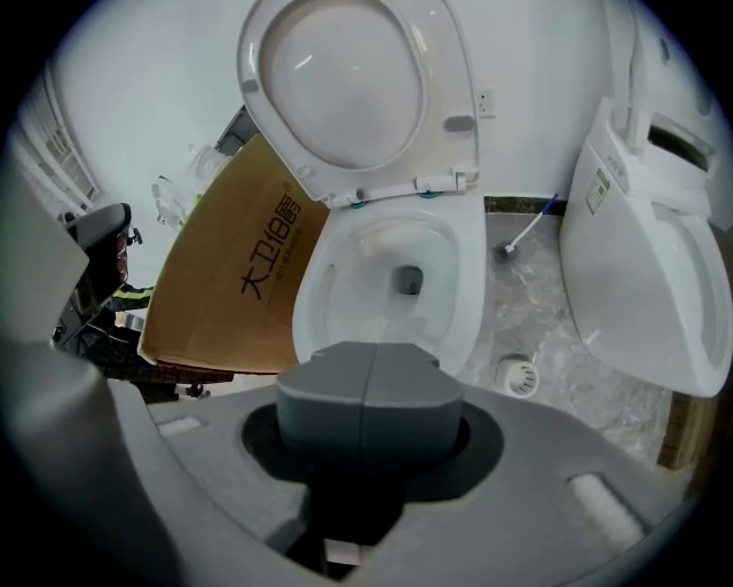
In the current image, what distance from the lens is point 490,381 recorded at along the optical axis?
444 mm

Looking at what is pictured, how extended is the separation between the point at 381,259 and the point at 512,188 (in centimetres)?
58.8

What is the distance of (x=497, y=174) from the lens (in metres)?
0.467

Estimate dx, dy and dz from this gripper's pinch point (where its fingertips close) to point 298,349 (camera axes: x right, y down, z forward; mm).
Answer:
(-133, 65, 208)

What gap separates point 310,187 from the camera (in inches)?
13.74

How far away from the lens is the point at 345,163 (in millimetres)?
287

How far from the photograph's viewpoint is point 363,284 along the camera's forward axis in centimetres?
46.1

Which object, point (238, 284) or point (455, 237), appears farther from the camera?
point (238, 284)

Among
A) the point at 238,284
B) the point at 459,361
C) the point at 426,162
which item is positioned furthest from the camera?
the point at 238,284

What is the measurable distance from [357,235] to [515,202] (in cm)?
67.0

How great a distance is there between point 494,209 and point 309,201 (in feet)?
2.478

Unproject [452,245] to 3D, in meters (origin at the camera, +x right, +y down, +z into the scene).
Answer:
(0.149, -0.078, 0.288)

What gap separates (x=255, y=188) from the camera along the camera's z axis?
0.406 metres

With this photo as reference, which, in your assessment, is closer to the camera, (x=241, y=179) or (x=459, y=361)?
(x=459, y=361)

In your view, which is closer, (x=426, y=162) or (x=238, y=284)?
(x=426, y=162)

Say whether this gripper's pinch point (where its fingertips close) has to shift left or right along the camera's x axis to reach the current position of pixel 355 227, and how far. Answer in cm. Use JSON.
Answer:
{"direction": "left", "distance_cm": 2.6}

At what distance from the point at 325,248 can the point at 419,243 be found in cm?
22.4

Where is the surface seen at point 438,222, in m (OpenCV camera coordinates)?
(0.127, -0.124, 0.299)

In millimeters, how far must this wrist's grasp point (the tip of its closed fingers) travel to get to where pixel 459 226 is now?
270

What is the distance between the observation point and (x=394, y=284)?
1.664 feet

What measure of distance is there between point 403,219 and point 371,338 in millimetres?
293

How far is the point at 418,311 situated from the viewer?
1.421ft

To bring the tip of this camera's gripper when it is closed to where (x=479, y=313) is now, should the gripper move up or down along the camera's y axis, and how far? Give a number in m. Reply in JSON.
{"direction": "up", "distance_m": 0.021}

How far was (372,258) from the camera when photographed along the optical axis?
1.494 ft

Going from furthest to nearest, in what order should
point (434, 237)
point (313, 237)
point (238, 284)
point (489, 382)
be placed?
point (313, 237) → point (489, 382) → point (238, 284) → point (434, 237)

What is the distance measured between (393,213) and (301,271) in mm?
388

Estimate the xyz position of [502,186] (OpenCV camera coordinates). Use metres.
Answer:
(0.497, -0.387, 0.498)
